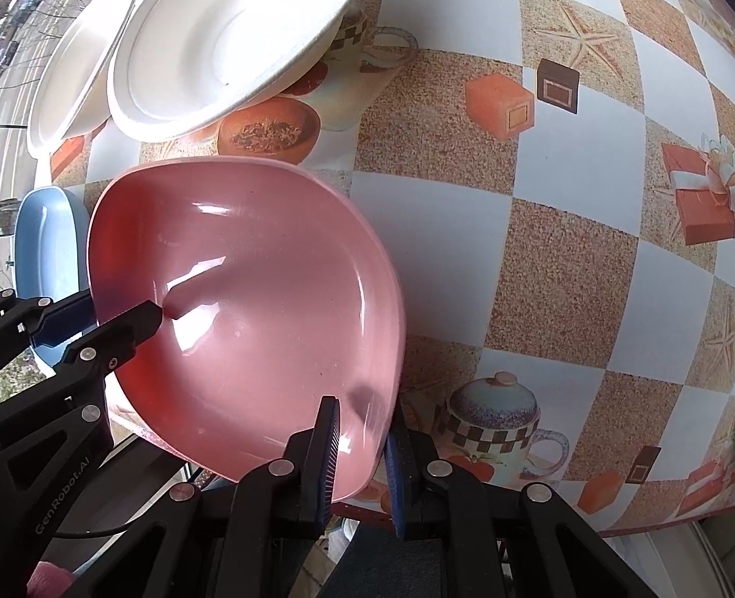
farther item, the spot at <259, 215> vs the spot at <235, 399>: spot at <235, 399>
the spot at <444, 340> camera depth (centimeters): 15.8
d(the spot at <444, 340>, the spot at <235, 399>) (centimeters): 11.1
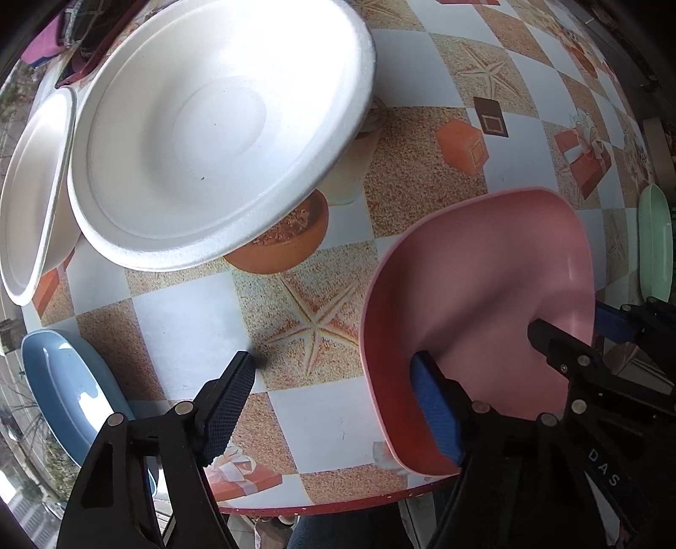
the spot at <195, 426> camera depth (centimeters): 6.7
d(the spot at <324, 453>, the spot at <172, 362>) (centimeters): 11.4
